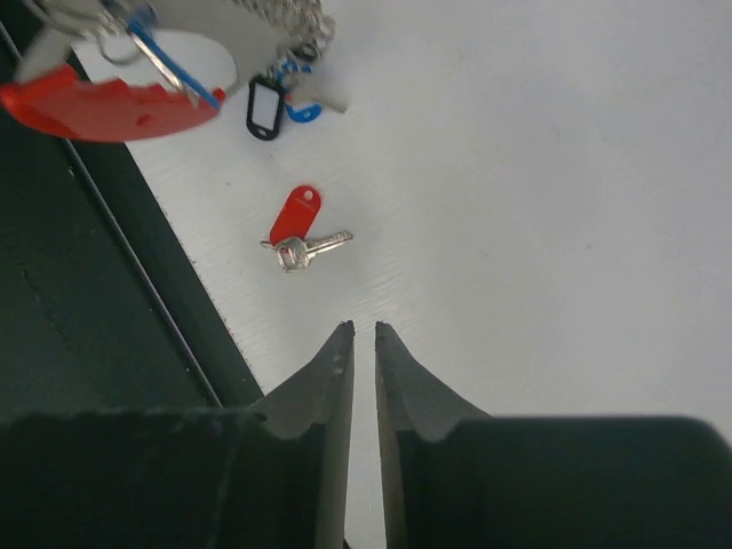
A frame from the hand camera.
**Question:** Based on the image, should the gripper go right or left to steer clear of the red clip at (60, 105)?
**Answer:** right

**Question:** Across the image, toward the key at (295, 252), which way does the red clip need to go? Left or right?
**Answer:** right

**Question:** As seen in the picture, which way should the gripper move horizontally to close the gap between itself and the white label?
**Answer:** left

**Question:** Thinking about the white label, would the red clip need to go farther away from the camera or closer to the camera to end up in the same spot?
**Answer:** farther

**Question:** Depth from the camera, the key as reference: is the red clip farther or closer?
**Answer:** closer

